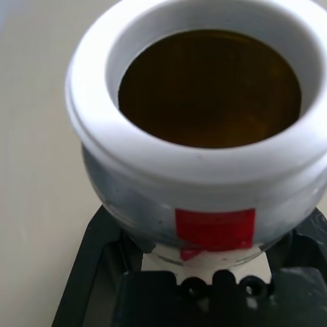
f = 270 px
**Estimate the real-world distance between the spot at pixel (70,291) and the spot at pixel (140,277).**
2.1 centimetres

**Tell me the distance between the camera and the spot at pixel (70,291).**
7.0 centimetres

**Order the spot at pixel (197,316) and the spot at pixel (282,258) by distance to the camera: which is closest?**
The spot at pixel (197,316)

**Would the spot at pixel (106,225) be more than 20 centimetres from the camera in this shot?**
No

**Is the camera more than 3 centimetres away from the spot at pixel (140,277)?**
Yes

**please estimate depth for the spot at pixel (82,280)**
7.3 centimetres

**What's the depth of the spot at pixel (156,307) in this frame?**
5.7 centimetres

